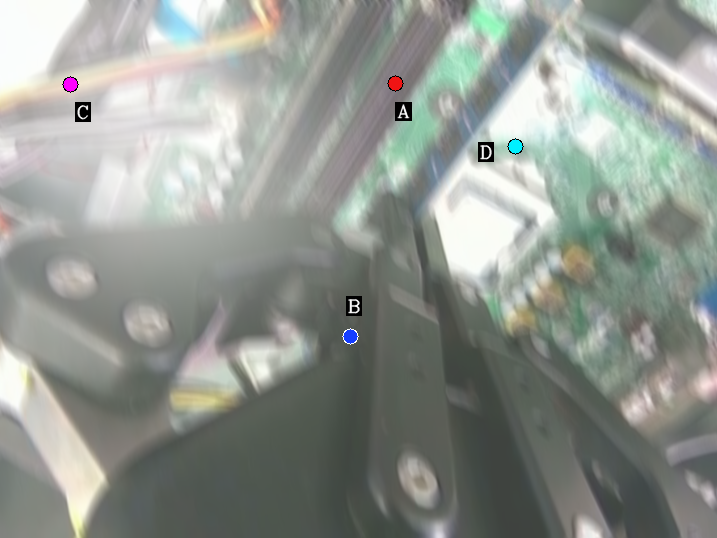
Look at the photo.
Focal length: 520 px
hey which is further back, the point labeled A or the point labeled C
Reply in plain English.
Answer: I'd go with the point labeled A.
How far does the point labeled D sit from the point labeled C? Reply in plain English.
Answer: Best guess: 5.7 in.
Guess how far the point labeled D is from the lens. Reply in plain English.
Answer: Estimated at 7.5 in.
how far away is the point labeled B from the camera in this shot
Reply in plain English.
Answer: Maybe 4.3 in.
